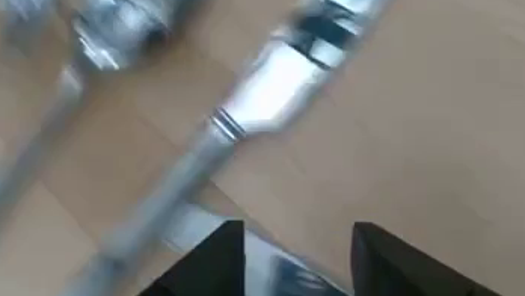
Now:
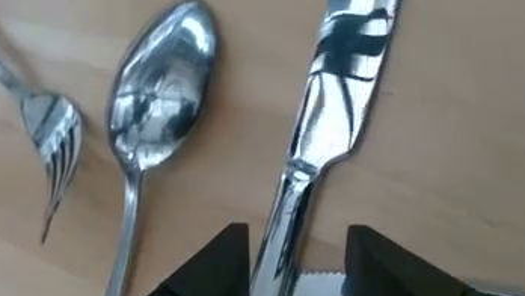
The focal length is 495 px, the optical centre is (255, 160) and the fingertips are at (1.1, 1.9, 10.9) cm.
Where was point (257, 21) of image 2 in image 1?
out of view
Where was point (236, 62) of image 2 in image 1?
[213, 7]
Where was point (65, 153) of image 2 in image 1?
[25, 13]
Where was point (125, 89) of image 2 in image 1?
out of view
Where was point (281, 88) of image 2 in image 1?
[241, 46]
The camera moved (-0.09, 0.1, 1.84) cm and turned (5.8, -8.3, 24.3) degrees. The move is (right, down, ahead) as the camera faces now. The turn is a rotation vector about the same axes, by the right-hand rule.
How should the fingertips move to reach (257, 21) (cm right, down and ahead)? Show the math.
Match in image 1: out of view, so can't triangulate
Estimated depth ≈ 16.2 cm
Right of the camera = (x − centre x) × depth ÷ focal length = (257 − 255) × 16.2 ÷ 495 = 0.1 cm
Down from the camera = (y − centre y) × depth ÷ focal length = (21 − 160) × 16.2 ÷ 495 = -4.5 cm
From the fingertips = (right, down, depth) − fingertips = (0.1, -4.5, 16.2) − (1.1, 1.9, 10.9) = (-1.0, -6.4, 5.3) cm
Between the fingers? no
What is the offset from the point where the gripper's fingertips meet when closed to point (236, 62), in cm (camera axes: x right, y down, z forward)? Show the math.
Match in image 1: (213, 7)
Lens distortion: small
With the camera's turn undone = (213, 7) rotated by (-5.8, 8.3, -24.3) degrees = (236, 75)
Parallax in y = 75 − 62 = 13 px
Pixels from centre = 75 − 160 = -85 px
Depth = (focal length × move down − pixels from centre × move ahead) ÷ parallax = (495 × 0.1 − (-85) × 1.84) ÷ 13 = (49.5 − (-156.4)) ÷ 13 = 205.9 ÷ 13 = 15.8 cm
Right of the camera = (x − centre x) × depth ÷ focal length = (236 − 255) × 15.8 ÷ 495 = -0.6 cm
Down from the camera = (y − centre y) × depth ÷ focal length = (62 − 160) × 15.8 ÷ 495 = -3.1 cm
From the fingertips = (right, down, depth) − fingertips = (-0.6, -3.1, 15.8) − (1.1, 1.9, 10.9) = (-1.7, -5.0, 4.9) cm
Between the fingers? no
